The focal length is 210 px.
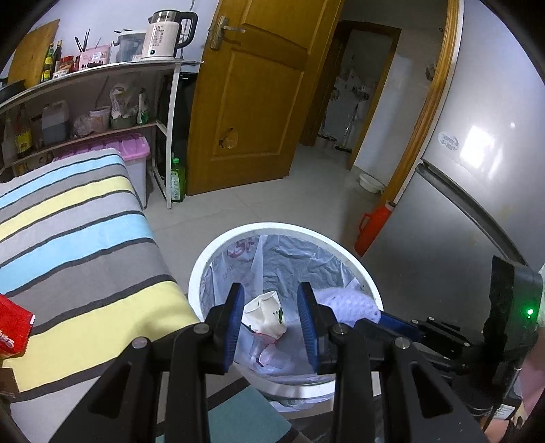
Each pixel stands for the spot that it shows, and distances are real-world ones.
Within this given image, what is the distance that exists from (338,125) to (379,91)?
48.62 inches

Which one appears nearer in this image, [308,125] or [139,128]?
[139,128]

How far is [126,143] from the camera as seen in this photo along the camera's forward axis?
76.3 centimetres

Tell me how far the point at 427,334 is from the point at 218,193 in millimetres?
1210

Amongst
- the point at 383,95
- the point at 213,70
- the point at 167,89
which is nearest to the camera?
the point at 213,70

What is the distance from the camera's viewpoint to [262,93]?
0.955 metres

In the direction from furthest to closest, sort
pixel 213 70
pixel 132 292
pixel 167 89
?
pixel 167 89
pixel 213 70
pixel 132 292

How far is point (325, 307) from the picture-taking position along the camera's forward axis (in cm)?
9.3

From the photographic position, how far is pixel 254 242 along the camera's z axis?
0.310m

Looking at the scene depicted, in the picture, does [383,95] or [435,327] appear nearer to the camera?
[435,327]

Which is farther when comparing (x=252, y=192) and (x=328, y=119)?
(x=328, y=119)

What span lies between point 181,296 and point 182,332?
8.6cm

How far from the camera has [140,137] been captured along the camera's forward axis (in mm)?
844

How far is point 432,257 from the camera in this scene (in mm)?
434

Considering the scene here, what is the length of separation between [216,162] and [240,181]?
250 millimetres

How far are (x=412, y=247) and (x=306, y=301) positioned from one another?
0.534m

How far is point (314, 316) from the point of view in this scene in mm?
87

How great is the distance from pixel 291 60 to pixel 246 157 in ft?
2.180

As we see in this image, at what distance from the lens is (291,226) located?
32.4 centimetres

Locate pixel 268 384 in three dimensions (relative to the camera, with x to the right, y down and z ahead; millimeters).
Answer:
(-1, 127, 143)

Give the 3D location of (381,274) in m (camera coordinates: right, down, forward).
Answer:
(0.349, 0.126, 0.579)

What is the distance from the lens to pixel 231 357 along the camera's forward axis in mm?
76

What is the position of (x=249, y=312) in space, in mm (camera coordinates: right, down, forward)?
(-37, 143, 363)
